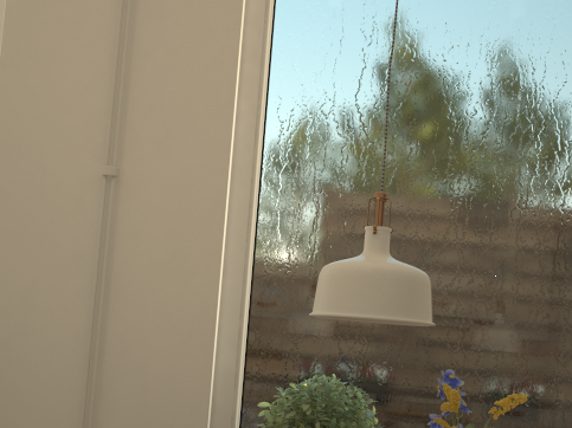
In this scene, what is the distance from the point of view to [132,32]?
3373mm

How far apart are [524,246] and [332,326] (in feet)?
2.20

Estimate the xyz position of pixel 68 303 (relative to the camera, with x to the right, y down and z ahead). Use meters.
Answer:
(-0.69, 0.28, 3.26)

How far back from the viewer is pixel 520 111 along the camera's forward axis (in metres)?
3.54

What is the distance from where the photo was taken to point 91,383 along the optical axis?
3.23m

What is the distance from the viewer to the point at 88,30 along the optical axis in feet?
11.1

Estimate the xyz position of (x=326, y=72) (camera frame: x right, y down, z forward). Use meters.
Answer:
(0.13, -0.47, 3.54)

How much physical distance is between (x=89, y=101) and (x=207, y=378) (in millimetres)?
965

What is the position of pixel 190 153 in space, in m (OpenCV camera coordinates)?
(-0.30, -0.19, 3.33)

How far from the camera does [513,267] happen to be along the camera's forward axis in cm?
347

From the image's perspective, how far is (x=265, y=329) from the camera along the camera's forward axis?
3.44 meters

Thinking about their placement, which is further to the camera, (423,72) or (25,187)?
(423,72)

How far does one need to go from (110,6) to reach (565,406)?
1937mm

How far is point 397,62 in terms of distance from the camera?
140 inches

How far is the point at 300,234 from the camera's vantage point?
11.4ft

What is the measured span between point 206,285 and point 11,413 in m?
0.74

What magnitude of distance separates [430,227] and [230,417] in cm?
90

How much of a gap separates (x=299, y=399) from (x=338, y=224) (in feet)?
2.12

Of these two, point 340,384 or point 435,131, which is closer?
point 340,384

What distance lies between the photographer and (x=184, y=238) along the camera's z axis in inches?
130

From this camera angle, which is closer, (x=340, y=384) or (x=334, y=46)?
(x=340, y=384)
